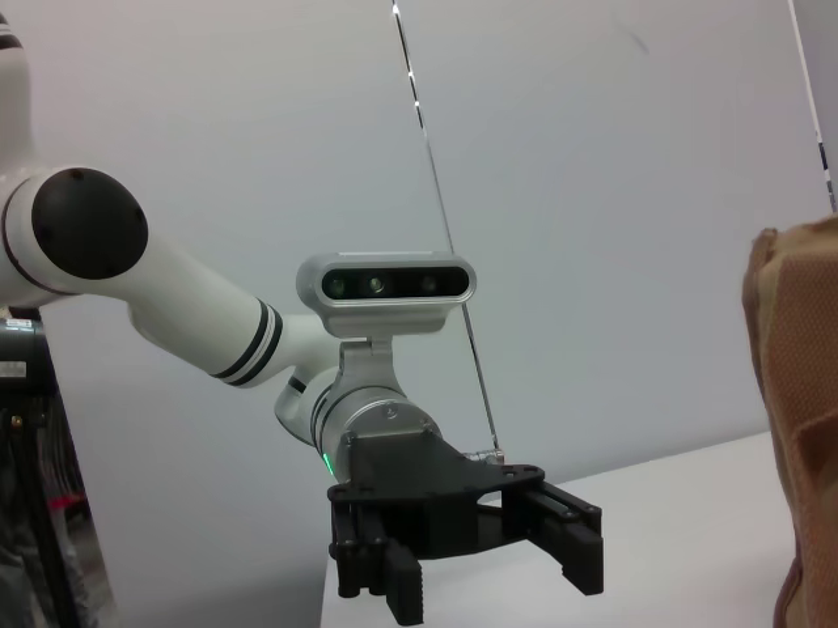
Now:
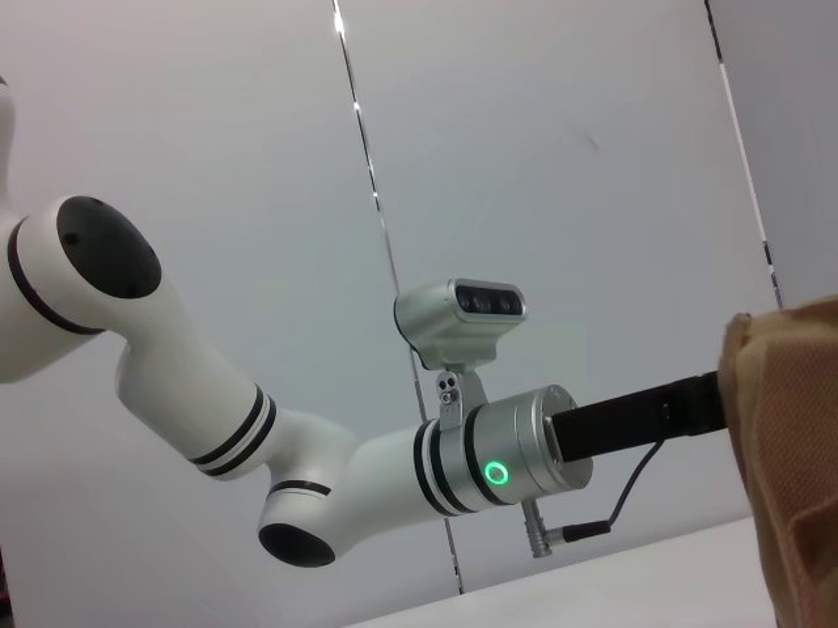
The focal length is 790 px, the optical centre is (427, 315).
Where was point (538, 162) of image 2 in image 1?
[583, 65]
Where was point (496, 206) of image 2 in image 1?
[540, 113]
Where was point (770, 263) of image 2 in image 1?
[826, 167]
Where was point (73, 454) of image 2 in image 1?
[137, 365]
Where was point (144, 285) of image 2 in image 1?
moved
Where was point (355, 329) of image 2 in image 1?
[399, 242]
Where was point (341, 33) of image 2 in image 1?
out of view
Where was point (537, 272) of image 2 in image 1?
[581, 181]
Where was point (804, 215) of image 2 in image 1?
out of view
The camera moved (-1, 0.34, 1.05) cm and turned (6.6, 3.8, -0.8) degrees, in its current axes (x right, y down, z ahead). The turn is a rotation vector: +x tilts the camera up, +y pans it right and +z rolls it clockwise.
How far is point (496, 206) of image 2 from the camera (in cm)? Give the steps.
Match in image 1: (540, 113)
Lens distortion: small
With the camera's turn undone = (540, 113) rotated by (-6.6, -3.8, 0.8) degrees = (487, 210)
Parallax in x = 487 − 496 = -9 px, too small to triangulate
Depth ≈ 83.1 cm
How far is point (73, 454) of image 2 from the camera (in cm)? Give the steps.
Match in image 1: (137, 365)
Lens distortion: small
With the camera's turn undone = (137, 365) rotated by (-6.6, -3.8, 0.8) degrees = (70, 456)
Parallax in x = 70 − 73 = -3 px, too small to triangulate
Depth ≈ 77.5 cm
